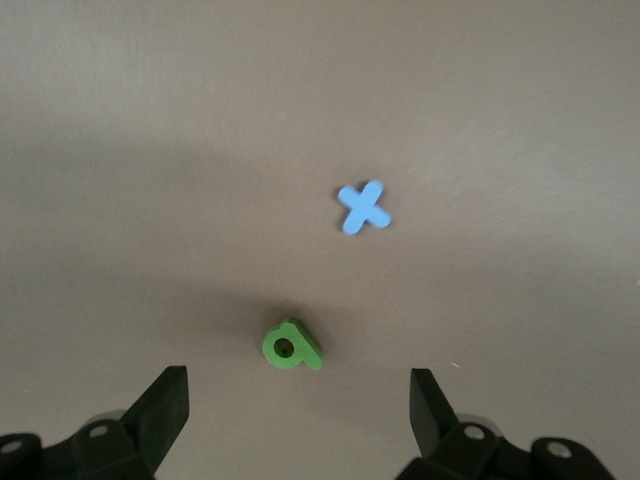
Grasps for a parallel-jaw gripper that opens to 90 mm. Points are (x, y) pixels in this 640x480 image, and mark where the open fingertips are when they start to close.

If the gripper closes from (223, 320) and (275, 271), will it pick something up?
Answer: No

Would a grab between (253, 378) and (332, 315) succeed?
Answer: Yes

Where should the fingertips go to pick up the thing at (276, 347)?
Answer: [[259, 372], [326, 323]]

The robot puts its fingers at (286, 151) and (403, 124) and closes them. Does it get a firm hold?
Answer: No

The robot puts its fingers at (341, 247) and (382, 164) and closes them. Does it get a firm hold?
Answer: Yes

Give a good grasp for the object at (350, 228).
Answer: [[320, 214], [403, 197]]

